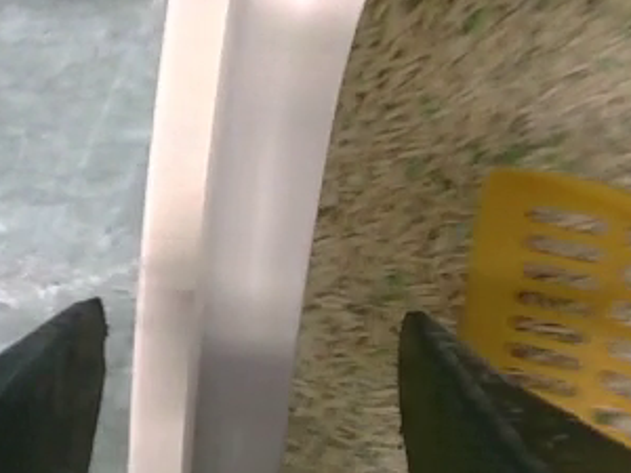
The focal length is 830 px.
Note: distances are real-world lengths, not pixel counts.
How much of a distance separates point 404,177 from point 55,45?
112mm

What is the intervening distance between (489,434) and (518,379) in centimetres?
16.5

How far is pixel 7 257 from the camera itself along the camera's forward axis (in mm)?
258

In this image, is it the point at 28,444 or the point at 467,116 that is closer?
the point at 28,444

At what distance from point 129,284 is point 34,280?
31 millimetres

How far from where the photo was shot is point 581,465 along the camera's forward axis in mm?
81

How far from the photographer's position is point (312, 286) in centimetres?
24.2

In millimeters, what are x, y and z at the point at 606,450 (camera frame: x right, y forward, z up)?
(30, 87, -22)

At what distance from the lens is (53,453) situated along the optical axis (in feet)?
0.375

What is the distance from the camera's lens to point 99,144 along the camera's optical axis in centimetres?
25.1

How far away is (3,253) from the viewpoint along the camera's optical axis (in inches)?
10.13

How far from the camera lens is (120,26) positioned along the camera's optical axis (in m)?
0.244

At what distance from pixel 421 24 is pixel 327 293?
0.081m

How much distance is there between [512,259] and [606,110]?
50mm

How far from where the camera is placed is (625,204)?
0.239 metres

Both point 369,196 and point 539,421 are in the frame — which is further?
point 369,196

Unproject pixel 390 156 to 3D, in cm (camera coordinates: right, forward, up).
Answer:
(2.1, 23.4, 2.3)

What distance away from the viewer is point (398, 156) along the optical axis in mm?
234

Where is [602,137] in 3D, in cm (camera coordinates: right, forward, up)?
(8.1, 23.5, 2.8)

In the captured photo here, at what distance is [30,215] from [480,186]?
0.138 metres

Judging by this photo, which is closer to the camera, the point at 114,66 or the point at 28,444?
the point at 28,444
